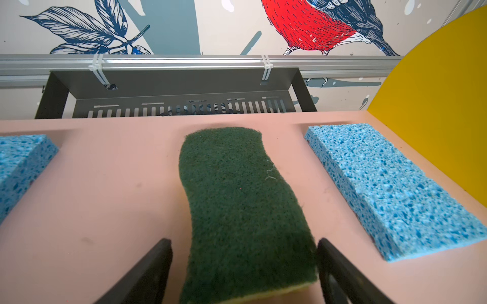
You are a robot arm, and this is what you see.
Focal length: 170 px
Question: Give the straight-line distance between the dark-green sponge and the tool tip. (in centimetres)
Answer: 6.5

